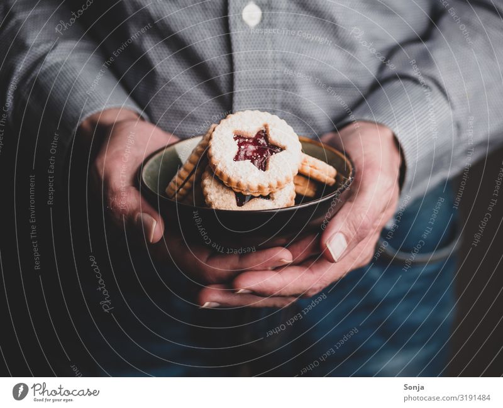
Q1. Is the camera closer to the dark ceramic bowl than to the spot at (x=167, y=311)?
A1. yes

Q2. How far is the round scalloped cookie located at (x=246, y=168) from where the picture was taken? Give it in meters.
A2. approximately 0.368 m

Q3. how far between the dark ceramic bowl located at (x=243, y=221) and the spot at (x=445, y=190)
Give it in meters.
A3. approximately 0.296 m

